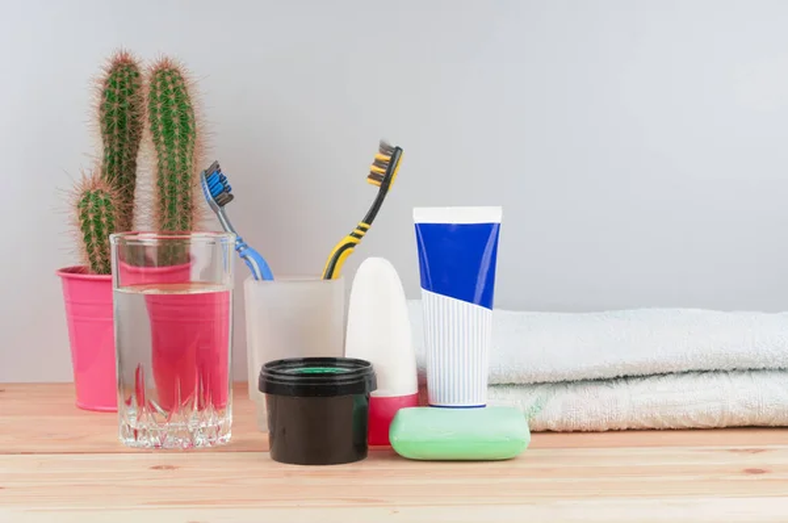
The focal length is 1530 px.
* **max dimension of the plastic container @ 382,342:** 0.119 m
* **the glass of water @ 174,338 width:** 0.073 m
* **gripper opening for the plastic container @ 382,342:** 0.042 m
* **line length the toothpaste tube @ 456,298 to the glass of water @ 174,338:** 0.181 m
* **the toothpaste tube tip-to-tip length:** 0.126 m
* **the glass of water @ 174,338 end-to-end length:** 0.135 m
